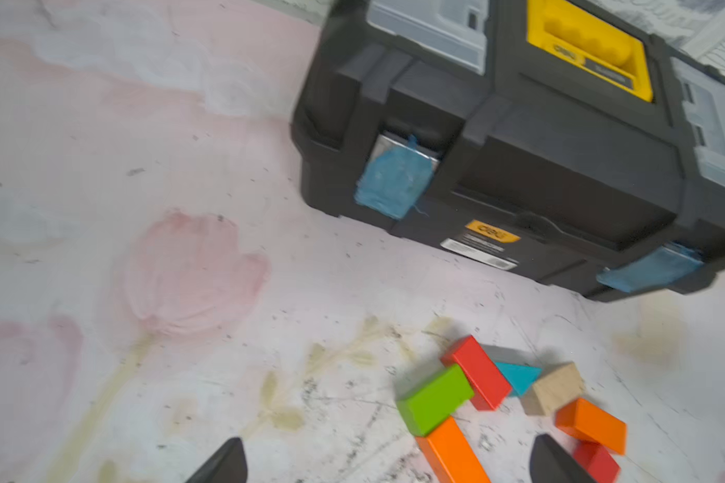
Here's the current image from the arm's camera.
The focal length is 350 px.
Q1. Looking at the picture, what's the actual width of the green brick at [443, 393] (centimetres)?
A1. about 3.3 cm

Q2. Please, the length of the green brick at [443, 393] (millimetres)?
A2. about 65 mm

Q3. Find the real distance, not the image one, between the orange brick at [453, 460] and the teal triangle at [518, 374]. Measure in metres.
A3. about 0.099 m

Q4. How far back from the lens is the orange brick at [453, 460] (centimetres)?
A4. about 28.5 cm

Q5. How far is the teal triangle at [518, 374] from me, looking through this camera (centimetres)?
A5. about 33.2 cm

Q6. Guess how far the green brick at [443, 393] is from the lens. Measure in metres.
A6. about 0.303 m

